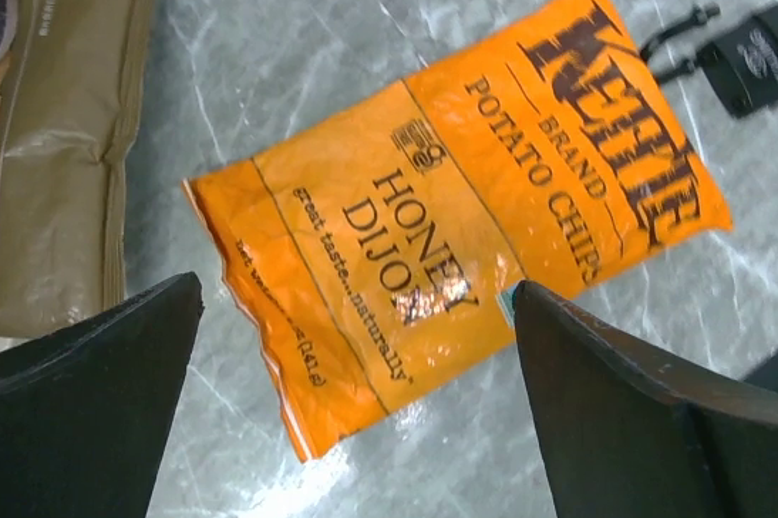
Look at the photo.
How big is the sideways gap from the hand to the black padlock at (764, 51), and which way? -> About 0.229 m to the right.
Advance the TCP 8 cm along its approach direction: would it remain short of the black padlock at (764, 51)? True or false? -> true
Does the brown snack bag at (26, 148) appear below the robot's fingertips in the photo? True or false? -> False.
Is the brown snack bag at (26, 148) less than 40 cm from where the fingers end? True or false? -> true
